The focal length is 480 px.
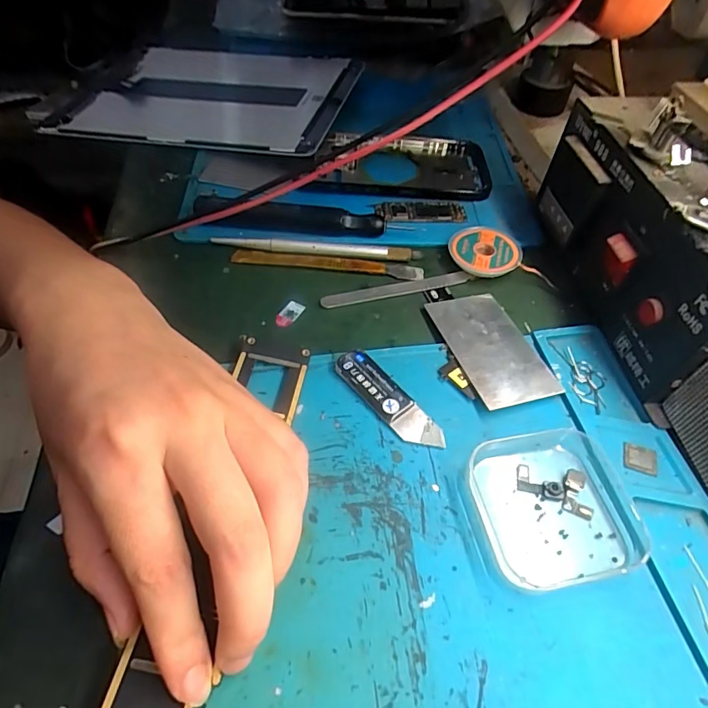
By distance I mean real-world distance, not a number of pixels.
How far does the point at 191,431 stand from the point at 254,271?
0.160 meters

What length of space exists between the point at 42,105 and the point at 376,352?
96.5 cm

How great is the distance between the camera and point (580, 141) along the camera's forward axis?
270 millimetres

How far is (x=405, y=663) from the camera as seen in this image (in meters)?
0.174

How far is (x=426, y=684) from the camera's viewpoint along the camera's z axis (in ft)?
0.558

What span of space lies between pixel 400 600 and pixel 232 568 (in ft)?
0.240

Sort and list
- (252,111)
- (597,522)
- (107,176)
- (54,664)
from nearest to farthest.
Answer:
(54,664) < (597,522) < (252,111) < (107,176)

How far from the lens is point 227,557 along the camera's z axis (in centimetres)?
14.9

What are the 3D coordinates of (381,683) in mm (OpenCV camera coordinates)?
(10, 116, 169)

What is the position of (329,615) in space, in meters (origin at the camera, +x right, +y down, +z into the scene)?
(-0.009, 0.099, 0.182)

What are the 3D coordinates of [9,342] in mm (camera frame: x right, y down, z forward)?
(-797, -26, 1110)

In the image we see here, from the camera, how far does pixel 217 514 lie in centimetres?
14.9

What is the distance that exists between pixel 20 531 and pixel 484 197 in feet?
1.087

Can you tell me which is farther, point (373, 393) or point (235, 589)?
point (373, 393)

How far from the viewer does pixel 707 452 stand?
0.707ft

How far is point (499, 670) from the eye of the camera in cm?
17.4

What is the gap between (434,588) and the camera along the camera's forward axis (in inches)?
7.46

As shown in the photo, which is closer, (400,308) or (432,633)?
(432,633)

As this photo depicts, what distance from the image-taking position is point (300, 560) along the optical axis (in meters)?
0.193

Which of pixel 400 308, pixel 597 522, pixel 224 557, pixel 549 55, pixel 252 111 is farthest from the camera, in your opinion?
pixel 252 111

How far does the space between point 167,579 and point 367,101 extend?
39.2cm

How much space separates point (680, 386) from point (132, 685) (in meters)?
0.255

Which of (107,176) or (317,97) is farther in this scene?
(107,176)
